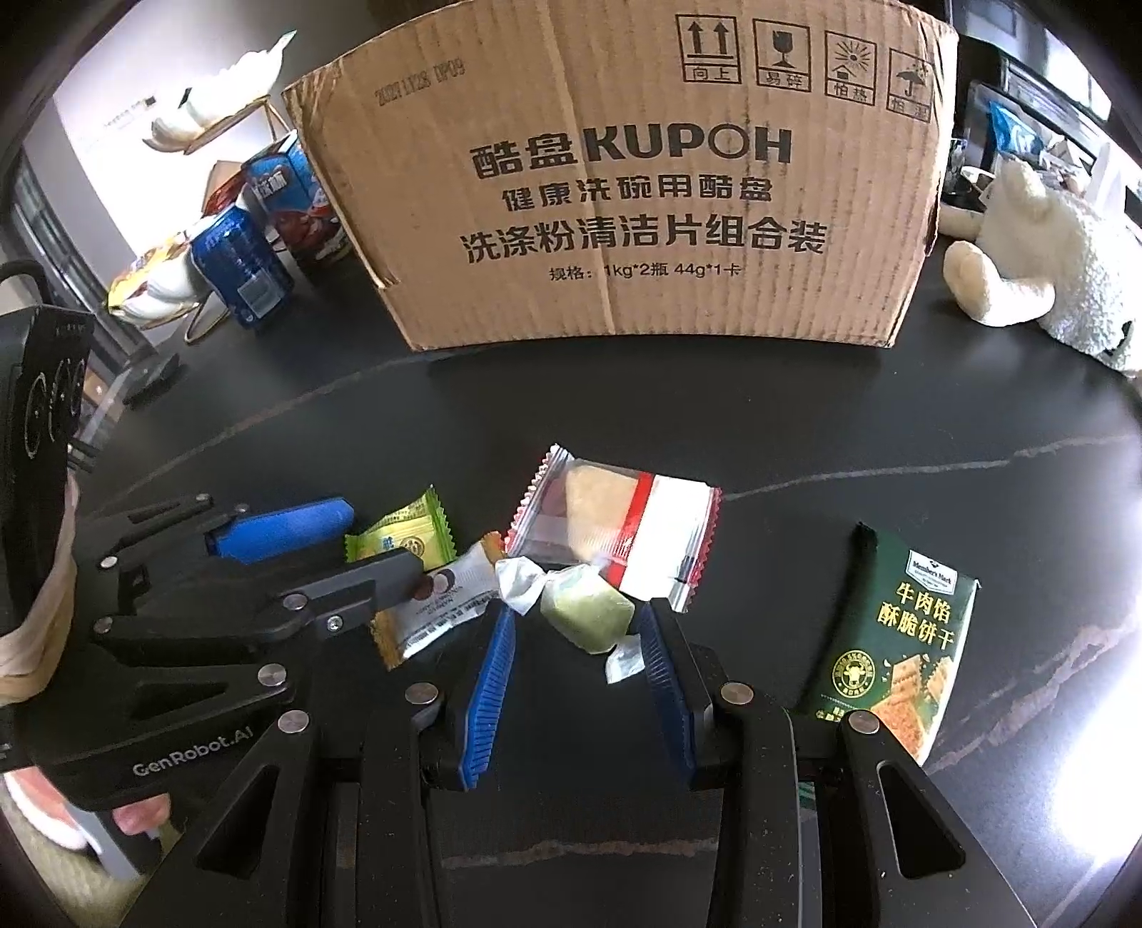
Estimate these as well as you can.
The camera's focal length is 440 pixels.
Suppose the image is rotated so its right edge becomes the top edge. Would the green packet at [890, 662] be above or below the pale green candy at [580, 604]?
above
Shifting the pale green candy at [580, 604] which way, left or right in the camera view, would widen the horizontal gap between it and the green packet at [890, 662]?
left
